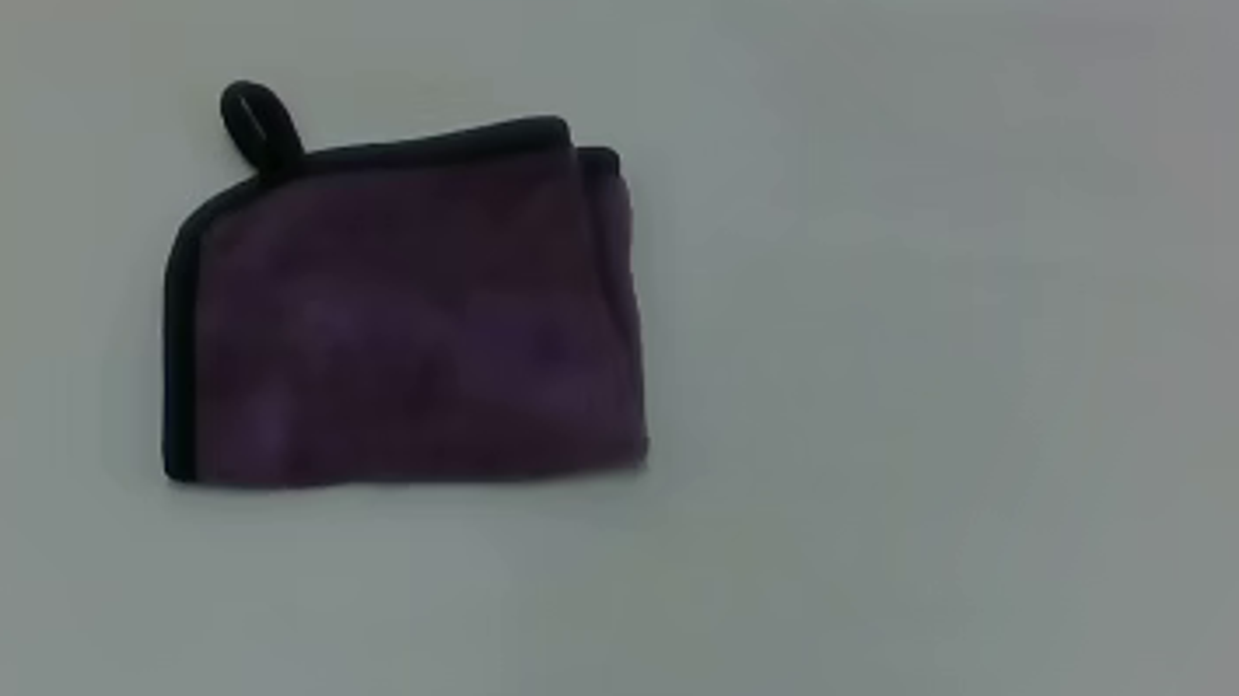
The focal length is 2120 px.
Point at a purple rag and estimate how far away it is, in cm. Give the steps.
Position in the image: (407, 313)
Endpoints: (166, 286), (631, 286)
Span in the image = 631 - 166 = 465 px
Real span ≈ 12.7 cm
Depth = focal length × real span / span in the image = 2120 × 12.7 / 465 = 57.9 cm
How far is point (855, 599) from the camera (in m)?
0.540
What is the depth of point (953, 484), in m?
0.559
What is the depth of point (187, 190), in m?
0.615
